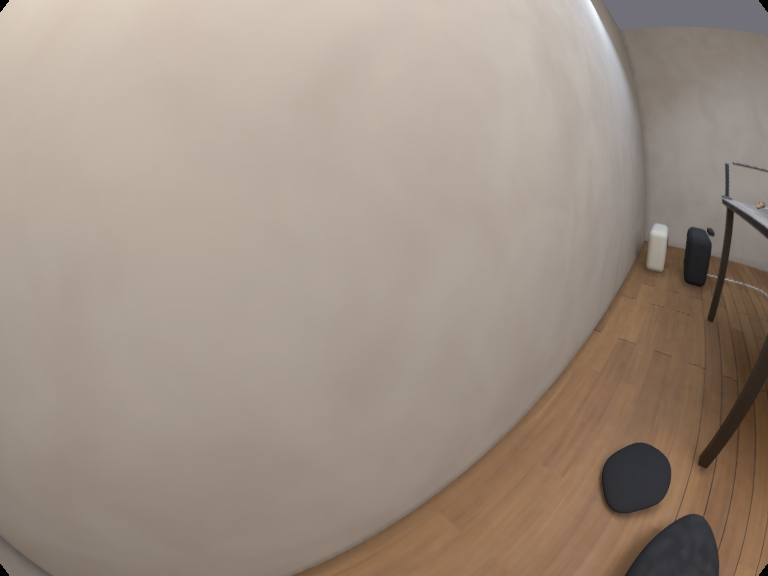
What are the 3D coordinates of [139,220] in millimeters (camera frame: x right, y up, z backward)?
(-262, 72, -220)

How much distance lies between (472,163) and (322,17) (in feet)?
1.150

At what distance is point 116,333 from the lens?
0.732ft

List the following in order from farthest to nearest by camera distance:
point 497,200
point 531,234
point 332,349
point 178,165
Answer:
1. point 531,234
2. point 497,200
3. point 332,349
4. point 178,165

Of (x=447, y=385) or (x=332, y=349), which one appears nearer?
(x=332, y=349)

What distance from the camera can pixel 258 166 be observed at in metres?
0.283

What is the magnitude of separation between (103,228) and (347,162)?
0.310m

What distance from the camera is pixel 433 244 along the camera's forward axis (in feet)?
1.483

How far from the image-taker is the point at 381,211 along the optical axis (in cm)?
38.6

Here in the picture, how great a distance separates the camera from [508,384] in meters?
0.738

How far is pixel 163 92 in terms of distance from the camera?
193mm

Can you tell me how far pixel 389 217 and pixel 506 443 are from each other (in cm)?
86.2

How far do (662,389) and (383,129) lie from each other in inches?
54.96

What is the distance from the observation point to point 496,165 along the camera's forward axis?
50.2 cm

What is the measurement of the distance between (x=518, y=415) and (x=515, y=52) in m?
1.113

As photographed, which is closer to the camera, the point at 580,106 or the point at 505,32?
the point at 505,32

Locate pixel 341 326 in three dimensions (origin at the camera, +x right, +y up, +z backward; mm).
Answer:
(-59, -54, -392)

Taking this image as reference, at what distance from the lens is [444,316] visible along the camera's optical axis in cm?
50.6

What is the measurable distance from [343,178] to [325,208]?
4.6cm

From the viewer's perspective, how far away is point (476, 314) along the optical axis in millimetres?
560

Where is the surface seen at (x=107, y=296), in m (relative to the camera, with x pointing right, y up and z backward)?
(-0.309, -0.009, -0.211)

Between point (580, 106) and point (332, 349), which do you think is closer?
point (332, 349)

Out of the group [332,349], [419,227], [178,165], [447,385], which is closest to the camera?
[178,165]
